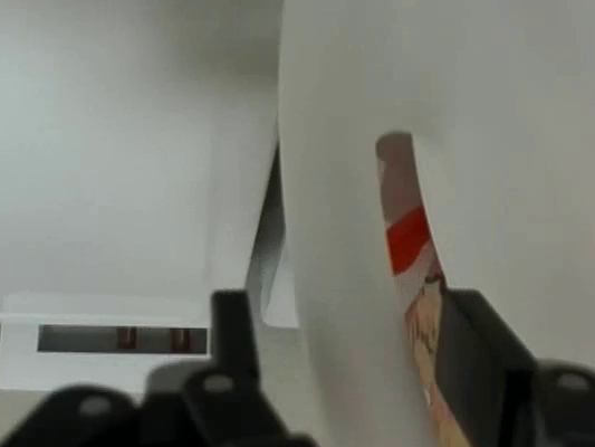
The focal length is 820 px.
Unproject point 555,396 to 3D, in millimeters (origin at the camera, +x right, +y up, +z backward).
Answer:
(38, -26, -128)

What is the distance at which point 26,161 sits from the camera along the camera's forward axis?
44.5 cm

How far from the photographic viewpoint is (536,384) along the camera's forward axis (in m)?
0.131

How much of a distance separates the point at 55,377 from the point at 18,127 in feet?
1.617

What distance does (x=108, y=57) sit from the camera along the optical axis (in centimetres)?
35.2

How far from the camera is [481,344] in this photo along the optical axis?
0.149 metres

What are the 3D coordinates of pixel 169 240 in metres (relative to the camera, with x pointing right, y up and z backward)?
(-0.090, -0.012, -0.567)

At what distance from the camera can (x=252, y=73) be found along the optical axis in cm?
36.8

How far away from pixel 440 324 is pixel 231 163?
0.295 metres

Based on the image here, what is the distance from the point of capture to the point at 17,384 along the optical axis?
0.833 meters

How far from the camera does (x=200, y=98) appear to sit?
38.7 cm

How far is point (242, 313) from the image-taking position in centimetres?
15.4

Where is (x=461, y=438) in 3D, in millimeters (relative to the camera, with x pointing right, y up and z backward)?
(32, -43, -167)

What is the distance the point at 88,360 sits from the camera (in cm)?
84.7

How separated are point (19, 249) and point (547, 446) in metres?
0.518
